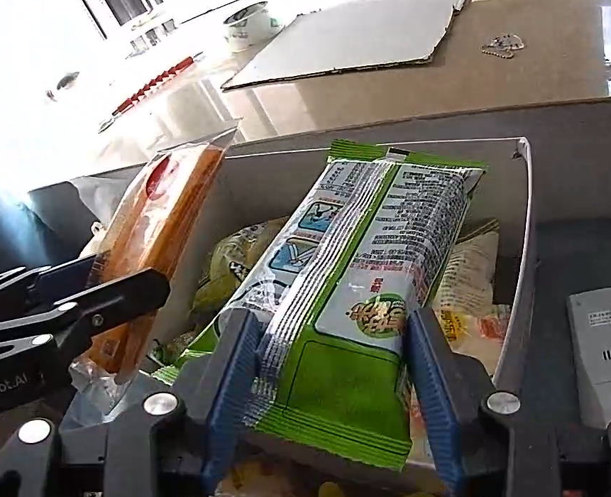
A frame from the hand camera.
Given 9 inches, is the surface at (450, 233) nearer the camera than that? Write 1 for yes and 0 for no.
1
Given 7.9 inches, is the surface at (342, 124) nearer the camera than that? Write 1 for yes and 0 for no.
0
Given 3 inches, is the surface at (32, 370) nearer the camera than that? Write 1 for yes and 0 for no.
0
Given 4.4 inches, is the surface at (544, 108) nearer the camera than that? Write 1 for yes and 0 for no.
0
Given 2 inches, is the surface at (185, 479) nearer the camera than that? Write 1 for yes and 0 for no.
0
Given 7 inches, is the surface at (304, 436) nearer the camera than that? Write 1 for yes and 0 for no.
1
